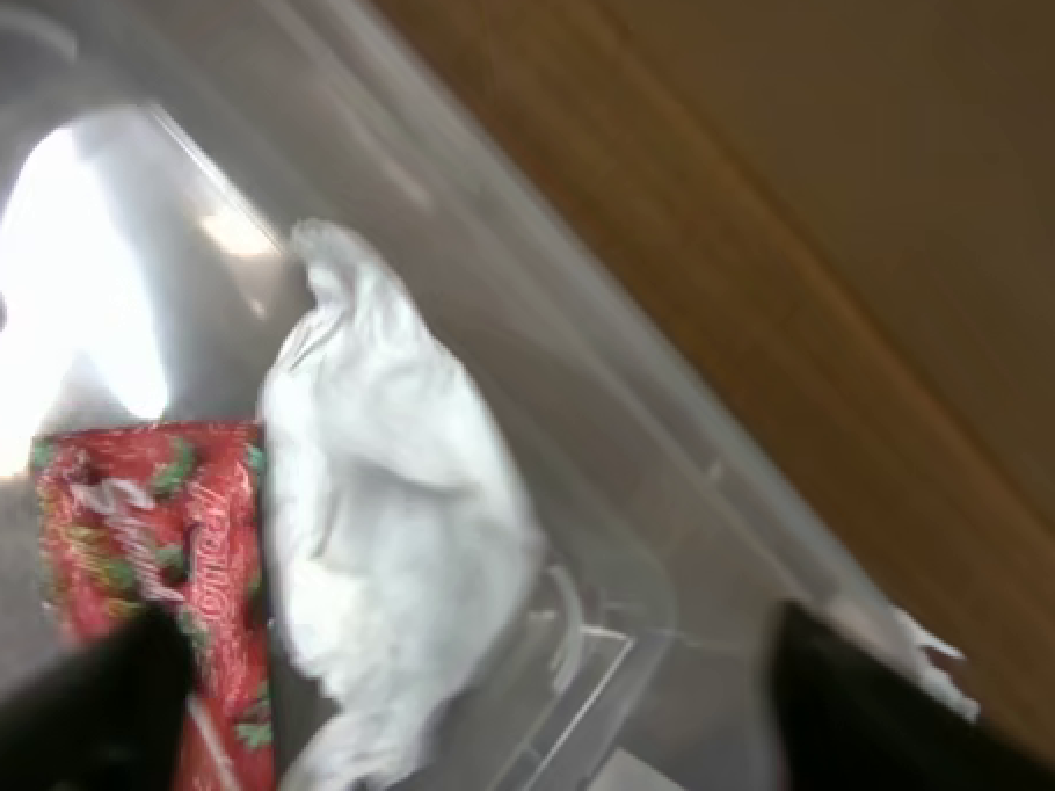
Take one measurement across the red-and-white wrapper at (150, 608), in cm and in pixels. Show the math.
Real size ≈ 5.0 cm
Endpoints: (53, 613), (261, 604)
Apparent size = √((261 - 53)² + (613 - 604)²) = 208 px
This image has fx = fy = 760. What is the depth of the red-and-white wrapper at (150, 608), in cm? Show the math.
Distance = focal length · real size / apparent size = 760 · 5.0 / 208 = 18.3 cm
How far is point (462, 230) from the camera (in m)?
0.168
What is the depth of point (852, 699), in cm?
7.3
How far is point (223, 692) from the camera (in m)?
0.186
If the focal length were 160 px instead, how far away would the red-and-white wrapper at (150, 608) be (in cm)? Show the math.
Distance = focal length · real size / apparent size = 160 · 5.0 / 208 = 3.8 cm
